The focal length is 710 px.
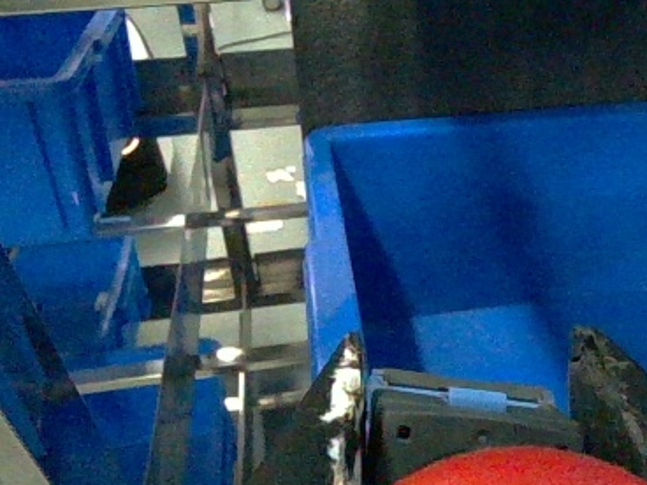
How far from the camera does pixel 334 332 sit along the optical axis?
12.65 inches

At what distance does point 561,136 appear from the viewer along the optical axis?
18.14 inches

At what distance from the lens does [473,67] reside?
0.448m

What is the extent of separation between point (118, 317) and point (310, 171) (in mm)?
673

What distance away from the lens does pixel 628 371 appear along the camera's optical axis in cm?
8.4

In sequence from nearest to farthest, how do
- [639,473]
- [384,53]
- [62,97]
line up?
[639,473] → [384,53] → [62,97]

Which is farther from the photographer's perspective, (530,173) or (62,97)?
(62,97)

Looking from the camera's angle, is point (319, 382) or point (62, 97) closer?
point (319, 382)

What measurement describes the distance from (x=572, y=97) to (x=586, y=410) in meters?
0.417

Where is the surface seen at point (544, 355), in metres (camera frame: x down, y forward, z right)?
(0.082, 0.511, 0.159)

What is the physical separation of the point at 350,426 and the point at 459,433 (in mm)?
17

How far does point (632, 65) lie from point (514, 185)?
0.369 feet

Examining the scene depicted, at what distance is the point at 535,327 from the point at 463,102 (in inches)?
7.24

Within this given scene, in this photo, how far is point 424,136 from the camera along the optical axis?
454 millimetres

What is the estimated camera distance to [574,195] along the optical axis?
1.611ft

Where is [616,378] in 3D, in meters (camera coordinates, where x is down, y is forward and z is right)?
(0.016, 0.083, 0.035)

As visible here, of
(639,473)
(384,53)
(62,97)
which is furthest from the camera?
(62,97)

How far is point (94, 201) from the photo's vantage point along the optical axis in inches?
27.93

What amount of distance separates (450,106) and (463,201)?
0.220ft

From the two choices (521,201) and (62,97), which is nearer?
(521,201)

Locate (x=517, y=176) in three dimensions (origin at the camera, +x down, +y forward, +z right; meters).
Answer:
(-0.046, 0.478, 0.132)

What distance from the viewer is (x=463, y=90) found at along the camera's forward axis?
45.7 centimetres

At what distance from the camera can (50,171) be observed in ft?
2.175
